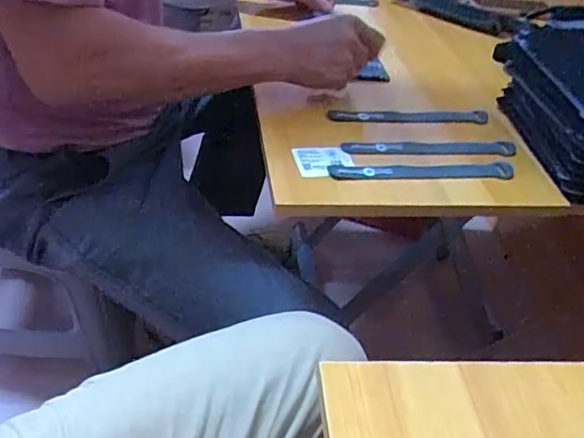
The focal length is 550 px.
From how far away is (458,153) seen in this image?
23.89 inches

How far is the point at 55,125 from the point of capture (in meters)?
0.600

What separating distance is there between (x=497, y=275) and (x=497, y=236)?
72 millimetres

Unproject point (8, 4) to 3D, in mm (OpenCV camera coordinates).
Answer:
(-228, -173, 445)

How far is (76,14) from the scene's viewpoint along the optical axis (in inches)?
18.18

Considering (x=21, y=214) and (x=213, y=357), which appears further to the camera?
(x=21, y=214)

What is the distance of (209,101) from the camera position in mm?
663

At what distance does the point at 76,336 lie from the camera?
2.713ft

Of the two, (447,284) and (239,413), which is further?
(447,284)

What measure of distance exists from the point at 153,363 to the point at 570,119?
1.482 feet

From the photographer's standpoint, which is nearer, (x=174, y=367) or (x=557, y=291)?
(x=174, y=367)

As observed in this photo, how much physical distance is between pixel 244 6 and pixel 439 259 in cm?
51.9

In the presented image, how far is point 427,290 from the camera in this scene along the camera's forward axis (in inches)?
35.52

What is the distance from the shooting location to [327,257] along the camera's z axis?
3.733 feet

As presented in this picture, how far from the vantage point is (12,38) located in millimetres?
488

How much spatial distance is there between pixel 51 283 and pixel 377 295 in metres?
0.502

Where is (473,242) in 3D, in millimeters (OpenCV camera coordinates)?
(279, 35, 848)

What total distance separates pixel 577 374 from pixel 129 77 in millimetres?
477

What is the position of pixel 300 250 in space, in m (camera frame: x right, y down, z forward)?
(0.017, 0.064, 1.123)

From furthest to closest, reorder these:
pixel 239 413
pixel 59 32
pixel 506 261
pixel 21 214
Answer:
pixel 506 261 → pixel 21 214 → pixel 59 32 → pixel 239 413

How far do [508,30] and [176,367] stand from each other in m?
0.777

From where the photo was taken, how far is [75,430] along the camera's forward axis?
373 mm

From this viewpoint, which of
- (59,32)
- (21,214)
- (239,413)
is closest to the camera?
(239,413)
